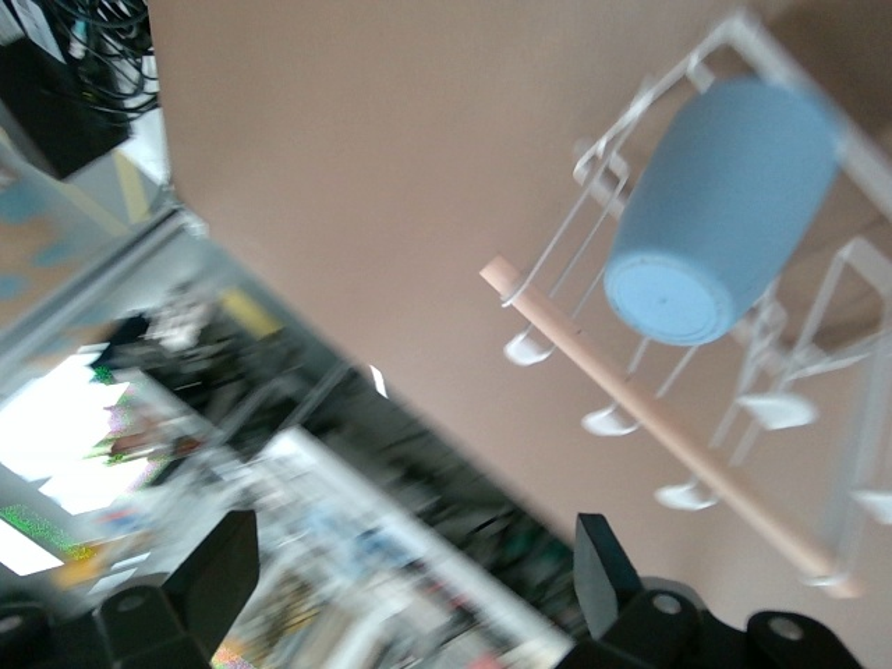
Which horizontal and vertical shift centers the end effector on the light-blue cup located at (x=735, y=181)? Roughly is fine.
right: 114mm; up: 117mm
Still short of the light-blue cup located at (x=735, y=181) after the jaws advance 70mm straight ahead?
nope
